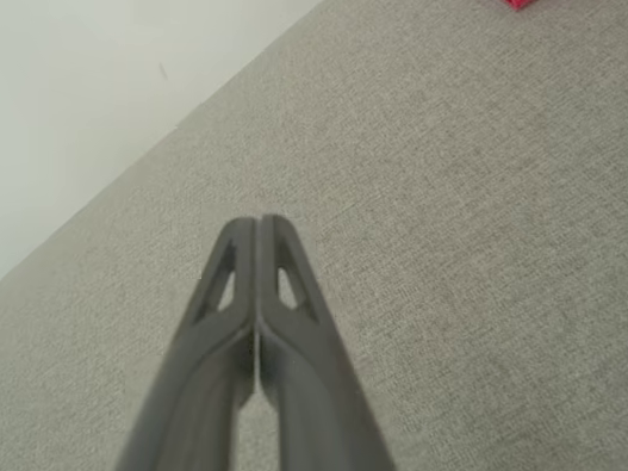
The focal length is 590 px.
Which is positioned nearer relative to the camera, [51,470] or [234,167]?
[51,470]

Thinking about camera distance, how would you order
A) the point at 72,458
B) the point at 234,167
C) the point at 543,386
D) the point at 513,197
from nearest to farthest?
the point at 543,386, the point at 513,197, the point at 72,458, the point at 234,167

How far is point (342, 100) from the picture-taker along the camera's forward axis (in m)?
0.321

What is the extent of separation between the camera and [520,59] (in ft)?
0.834

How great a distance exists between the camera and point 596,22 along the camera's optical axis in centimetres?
24.1

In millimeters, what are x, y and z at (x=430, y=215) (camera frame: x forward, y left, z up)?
(233, -46, 8)

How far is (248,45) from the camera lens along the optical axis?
63.8 cm

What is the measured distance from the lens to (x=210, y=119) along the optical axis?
43.6 centimetres

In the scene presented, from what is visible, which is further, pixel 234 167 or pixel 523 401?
pixel 234 167

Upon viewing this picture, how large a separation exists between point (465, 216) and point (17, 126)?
0.595 m

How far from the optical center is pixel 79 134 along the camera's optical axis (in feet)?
2.187

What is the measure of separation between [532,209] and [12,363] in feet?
1.080

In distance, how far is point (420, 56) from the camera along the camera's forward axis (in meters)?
0.301

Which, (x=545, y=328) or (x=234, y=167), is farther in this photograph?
(x=234, y=167)

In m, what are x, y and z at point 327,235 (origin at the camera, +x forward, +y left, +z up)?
(0.262, -0.006, 0.000)

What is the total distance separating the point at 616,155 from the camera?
0.660 ft

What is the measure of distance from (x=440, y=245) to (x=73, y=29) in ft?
1.748

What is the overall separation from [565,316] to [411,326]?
0.167ft

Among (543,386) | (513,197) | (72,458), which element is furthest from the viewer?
(72,458)

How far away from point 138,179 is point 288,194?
0.201m

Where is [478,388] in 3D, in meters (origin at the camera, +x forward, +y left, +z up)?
(0.184, -0.050, -0.047)

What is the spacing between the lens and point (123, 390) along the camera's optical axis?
0.928 ft

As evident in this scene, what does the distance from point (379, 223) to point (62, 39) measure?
50.7 centimetres
